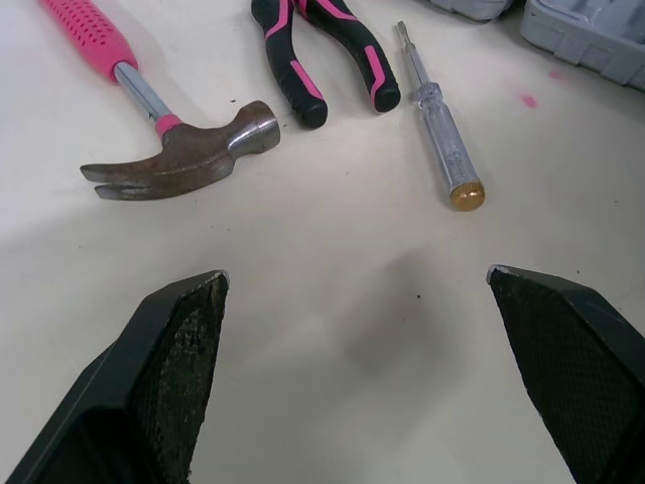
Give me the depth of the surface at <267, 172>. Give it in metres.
approx. 0.153 metres

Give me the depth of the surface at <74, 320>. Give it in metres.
approx. 0.117 metres

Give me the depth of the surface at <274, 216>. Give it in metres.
approx. 0.142 metres

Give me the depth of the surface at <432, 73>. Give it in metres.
approx. 0.193 metres

